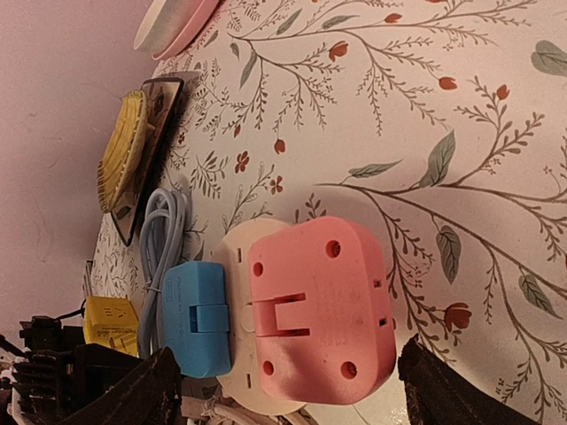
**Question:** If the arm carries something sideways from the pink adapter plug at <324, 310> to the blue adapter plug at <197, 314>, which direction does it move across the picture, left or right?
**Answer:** left

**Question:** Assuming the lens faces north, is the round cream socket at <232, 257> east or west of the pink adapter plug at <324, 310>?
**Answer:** west

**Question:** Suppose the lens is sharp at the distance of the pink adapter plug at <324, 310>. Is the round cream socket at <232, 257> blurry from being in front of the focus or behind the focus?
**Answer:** behind the focus

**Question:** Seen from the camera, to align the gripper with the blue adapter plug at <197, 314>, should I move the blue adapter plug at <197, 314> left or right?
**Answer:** right

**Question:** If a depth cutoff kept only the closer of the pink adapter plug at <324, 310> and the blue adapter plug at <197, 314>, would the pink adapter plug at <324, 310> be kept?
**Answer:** yes

